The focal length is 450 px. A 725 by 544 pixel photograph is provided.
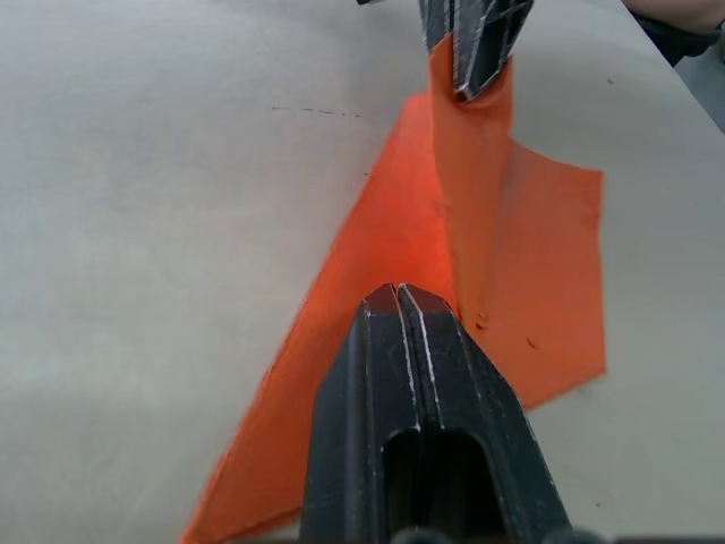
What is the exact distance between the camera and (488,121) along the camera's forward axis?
131 mm

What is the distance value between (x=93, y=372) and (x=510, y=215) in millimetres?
111

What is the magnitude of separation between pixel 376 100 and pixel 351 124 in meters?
0.017

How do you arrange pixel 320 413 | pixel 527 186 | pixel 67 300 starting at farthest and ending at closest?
pixel 527 186, pixel 67 300, pixel 320 413

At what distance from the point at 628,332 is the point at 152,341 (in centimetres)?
11.4

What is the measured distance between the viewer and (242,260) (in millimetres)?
104

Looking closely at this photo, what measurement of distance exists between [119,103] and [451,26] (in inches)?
3.75

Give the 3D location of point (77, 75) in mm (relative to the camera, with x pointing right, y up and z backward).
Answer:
(-84, 58, -130)

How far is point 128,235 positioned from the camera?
0.102 m

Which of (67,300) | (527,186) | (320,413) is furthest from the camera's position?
(527,186)

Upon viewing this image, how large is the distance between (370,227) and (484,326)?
0.124 ft

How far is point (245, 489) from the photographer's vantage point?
77 mm

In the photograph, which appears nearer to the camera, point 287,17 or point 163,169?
point 163,169

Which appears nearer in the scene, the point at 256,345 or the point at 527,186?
the point at 256,345

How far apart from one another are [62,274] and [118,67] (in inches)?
3.07

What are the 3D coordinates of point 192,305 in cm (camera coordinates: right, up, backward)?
(-3.6, -0.7, -9.5)

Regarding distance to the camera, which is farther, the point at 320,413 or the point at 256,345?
the point at 256,345

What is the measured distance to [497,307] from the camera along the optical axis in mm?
110

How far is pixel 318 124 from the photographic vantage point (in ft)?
0.453

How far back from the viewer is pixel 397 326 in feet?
0.232

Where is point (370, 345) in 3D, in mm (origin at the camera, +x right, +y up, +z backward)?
(1, -11, -67)

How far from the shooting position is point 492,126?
0.436 feet

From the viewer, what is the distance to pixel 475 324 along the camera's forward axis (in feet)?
0.344
